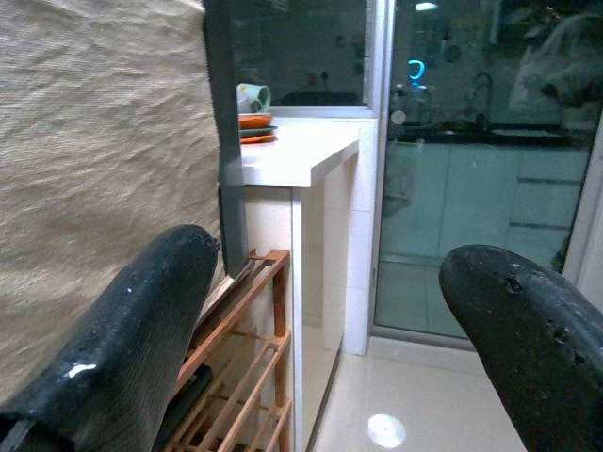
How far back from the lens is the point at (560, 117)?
103.4 centimetres
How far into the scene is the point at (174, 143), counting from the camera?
36.6 centimetres
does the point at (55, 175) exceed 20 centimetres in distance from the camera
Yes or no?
Yes
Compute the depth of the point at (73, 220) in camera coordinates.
26.8 centimetres
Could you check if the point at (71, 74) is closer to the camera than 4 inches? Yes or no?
No
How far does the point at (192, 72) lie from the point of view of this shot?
38.9 centimetres
